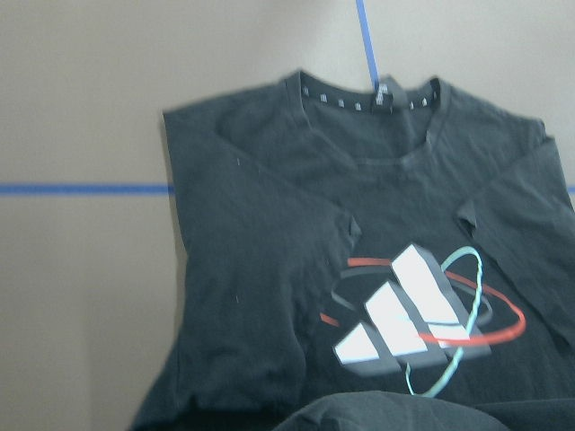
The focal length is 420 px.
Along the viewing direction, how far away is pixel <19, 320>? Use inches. 12.5 in.
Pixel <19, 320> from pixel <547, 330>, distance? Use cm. 50.1 cm.
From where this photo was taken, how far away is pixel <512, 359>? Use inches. 16.6 in.
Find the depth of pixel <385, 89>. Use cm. 47.6 cm.
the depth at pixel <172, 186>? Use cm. 38.2 cm.
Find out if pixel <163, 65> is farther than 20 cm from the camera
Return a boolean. True
